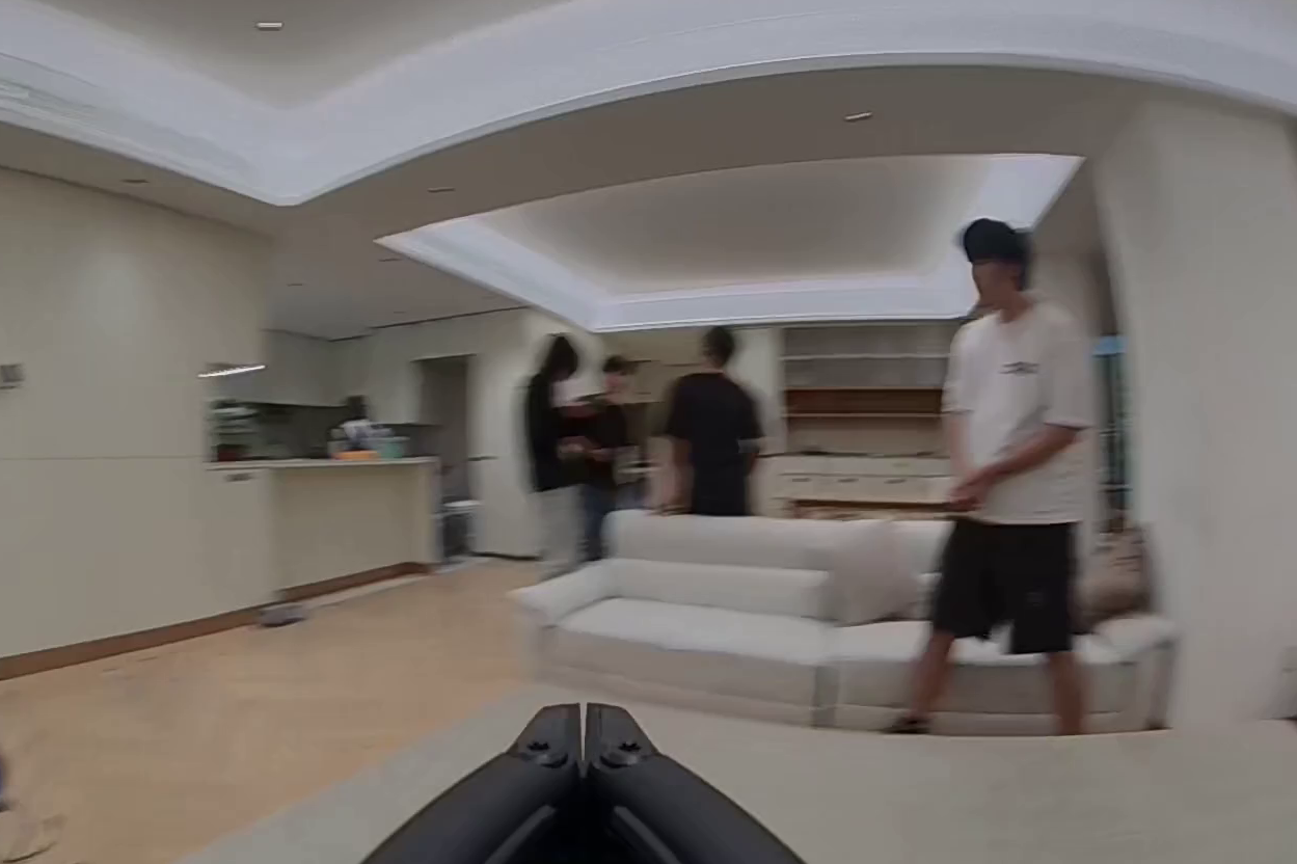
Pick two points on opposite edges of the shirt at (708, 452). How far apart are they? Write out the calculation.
True span ~ 71.9 cm
Edge pixels: (698, 512), (723, 374)
Apparent span = sqrt((723 - 698)**2 + (512 - 374)**2) = 140 px
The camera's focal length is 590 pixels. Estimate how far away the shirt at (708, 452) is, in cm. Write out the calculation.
Depth = focal length * true span / apparent span = 590 * 71.9 / 140 = 303.0 cm
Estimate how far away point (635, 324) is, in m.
6.352
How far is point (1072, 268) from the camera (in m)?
2.907
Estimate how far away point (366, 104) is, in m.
2.374
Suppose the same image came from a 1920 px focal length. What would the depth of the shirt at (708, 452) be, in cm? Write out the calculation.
Depth = focal length * true span / apparent span = 1920 * 71.9 / 140 = 986.1 cm
